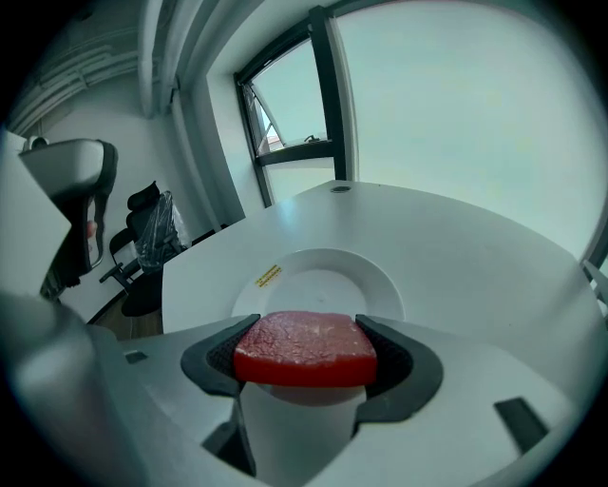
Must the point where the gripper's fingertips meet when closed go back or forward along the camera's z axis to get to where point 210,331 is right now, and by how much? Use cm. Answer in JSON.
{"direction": "back", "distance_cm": 4.0}

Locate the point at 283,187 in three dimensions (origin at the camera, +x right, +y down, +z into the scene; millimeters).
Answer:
(-201, -517, 1290)

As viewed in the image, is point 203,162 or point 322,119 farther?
point 203,162

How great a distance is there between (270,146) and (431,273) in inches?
63.36

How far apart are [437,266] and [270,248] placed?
227 mm

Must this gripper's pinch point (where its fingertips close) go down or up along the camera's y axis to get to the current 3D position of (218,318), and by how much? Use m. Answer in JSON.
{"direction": "down", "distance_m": 0.026}

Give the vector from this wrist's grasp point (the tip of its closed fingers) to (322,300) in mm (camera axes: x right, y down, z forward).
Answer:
(24, 2, 26)

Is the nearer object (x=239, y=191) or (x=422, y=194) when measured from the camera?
(x=422, y=194)

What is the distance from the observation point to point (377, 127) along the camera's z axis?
56.4cm

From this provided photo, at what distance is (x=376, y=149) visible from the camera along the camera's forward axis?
2.077ft

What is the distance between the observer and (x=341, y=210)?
0.29 m

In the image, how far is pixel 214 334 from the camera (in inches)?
2.52

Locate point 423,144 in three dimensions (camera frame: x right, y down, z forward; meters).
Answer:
(0.543, -0.454, 0.468)

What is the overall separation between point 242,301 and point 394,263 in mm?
171

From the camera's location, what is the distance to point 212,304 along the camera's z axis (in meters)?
0.14

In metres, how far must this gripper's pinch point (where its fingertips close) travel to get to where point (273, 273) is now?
0.06

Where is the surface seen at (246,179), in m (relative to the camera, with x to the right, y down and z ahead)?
(-0.553, -0.602, 1.238)

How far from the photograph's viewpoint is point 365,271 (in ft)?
0.46

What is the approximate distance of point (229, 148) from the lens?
1.02 m

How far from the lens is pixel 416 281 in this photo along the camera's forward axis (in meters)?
0.13

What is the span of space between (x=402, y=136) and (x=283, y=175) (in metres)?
0.95

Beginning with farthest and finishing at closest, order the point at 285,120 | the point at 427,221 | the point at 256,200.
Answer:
the point at 256,200 → the point at 285,120 → the point at 427,221

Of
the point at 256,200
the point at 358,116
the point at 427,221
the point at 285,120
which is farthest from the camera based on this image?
the point at 256,200

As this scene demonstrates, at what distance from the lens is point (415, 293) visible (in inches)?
4.57

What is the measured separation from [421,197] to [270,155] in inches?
46.48

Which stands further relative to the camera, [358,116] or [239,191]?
[239,191]

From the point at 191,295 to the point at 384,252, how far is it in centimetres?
26.0
